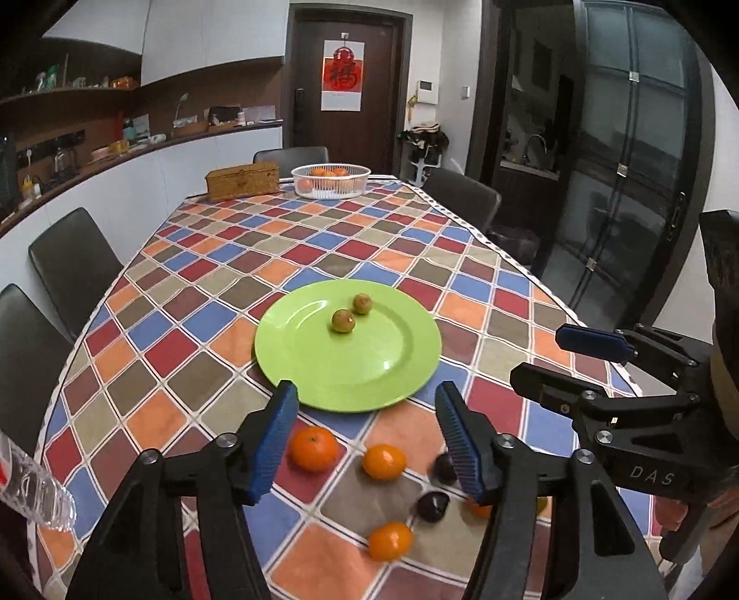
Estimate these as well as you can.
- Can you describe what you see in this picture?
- A long dining table in a home, with a plate, small fruits and a basket on it, is seen past black gripper jaws, with chairs, cabinets and doors around it.
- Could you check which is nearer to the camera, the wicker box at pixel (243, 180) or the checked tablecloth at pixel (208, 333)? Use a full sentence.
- Between the wicker box at pixel (243, 180) and the checked tablecloth at pixel (208, 333), the one more in the foreground is the checked tablecloth.
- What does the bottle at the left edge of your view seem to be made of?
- It seems to be made of clear plastic.
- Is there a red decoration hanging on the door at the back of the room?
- Yes, there is.
